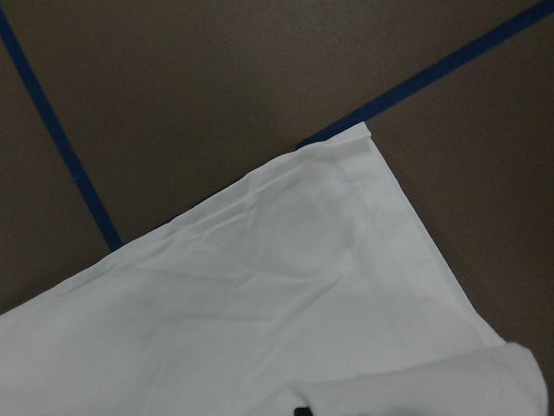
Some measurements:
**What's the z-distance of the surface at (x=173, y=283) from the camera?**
0.274 m

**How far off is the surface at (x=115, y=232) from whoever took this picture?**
0.283 m

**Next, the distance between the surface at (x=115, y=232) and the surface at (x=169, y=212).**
0.039 m

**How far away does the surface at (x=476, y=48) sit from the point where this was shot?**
0.260 m

